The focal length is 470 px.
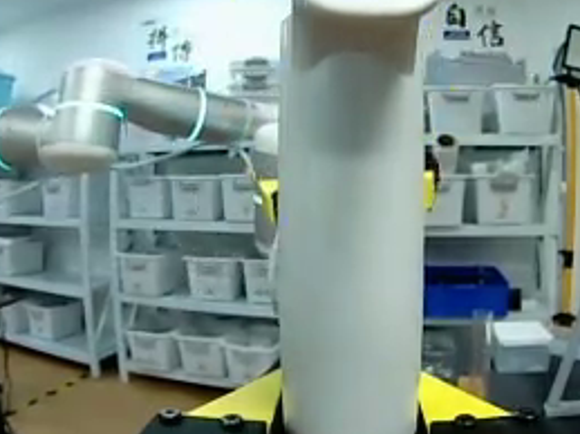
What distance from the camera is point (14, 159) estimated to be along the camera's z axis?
0.776 metres

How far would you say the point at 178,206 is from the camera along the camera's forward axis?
2.492 m

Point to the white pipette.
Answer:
[354, 287]

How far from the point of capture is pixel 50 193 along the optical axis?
2718 millimetres

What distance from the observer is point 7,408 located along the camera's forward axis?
6.790 feet

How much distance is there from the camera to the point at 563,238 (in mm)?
1865

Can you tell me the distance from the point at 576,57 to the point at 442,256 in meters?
1.352

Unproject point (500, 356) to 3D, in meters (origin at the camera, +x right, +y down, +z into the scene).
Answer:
(0.374, 0.258, 0.768)

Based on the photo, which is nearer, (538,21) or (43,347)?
(538,21)

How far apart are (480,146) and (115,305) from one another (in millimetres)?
2199

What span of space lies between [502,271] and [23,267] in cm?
320.9

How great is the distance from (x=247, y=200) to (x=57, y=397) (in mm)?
1565

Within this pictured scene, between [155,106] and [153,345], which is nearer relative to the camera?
[155,106]

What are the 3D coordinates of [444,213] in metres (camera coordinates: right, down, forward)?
(0.684, -0.014, 2.025)

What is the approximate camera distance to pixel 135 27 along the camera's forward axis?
124.58 inches

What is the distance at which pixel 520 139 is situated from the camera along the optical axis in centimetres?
195.5

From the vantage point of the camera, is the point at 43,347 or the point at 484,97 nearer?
the point at 484,97

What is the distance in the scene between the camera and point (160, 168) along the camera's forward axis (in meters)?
3.018
